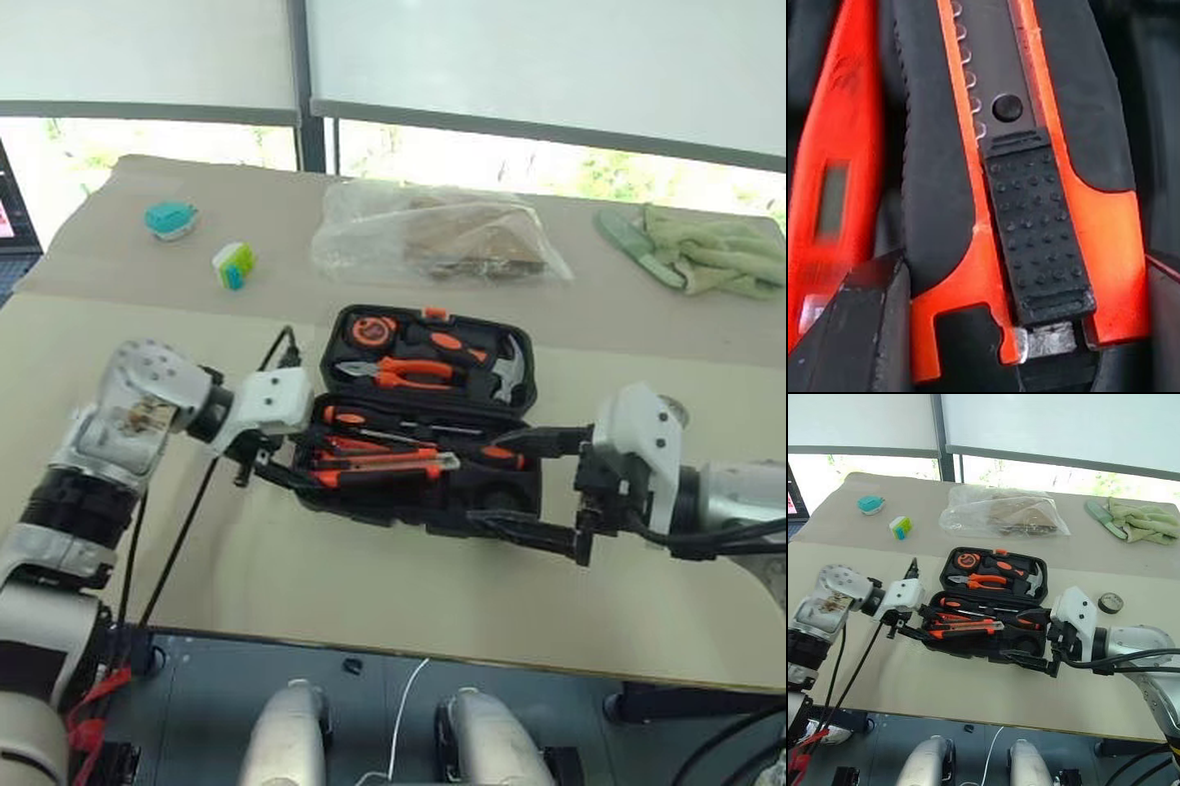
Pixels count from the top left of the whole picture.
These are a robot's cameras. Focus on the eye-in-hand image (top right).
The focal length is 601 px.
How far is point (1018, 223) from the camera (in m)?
0.085
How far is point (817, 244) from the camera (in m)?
0.117
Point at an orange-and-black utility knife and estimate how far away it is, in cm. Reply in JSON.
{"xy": [1011, 191], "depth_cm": 8.7}
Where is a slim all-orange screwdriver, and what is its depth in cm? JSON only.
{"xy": [828, 191], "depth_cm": 12.1}
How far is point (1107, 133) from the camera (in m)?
0.090
